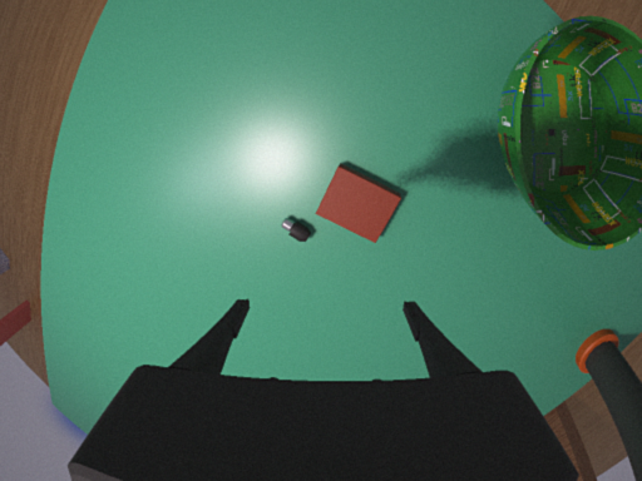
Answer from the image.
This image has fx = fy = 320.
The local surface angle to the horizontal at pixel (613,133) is 67 degrees.
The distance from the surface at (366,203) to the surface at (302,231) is 3 inches.
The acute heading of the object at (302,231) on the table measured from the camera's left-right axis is 32 degrees.
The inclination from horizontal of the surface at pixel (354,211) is 0 degrees.
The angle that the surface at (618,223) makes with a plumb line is 8 degrees.
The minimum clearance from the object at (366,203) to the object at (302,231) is 1 inch.
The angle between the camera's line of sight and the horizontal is 65 degrees.
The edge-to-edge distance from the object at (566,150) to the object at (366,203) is 5 inches.
